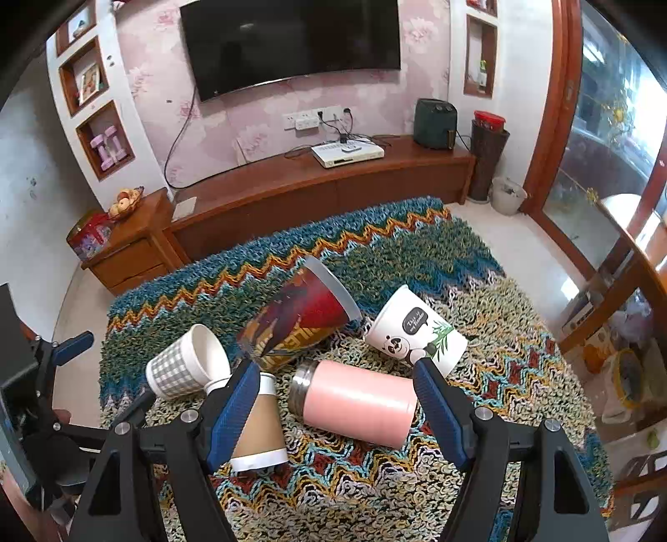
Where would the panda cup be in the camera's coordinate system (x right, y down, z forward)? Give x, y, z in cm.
(6.1, 3.2, 22.2)
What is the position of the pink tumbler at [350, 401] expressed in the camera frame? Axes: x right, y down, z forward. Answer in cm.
(1.0, 8.4, 19.1)
